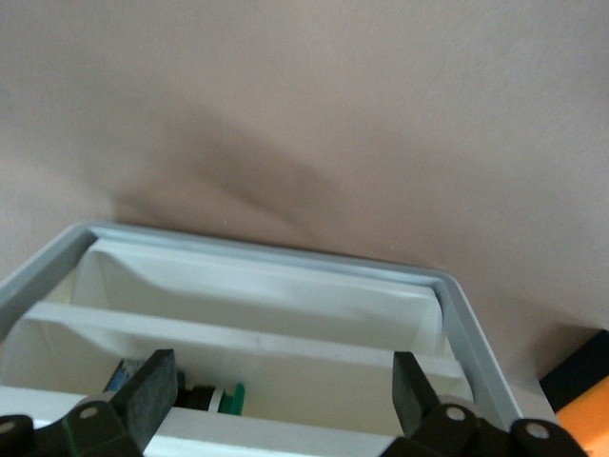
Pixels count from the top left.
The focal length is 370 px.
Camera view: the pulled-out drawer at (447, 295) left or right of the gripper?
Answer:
right
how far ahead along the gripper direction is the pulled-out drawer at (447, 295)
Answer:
approx. 98 millimetres
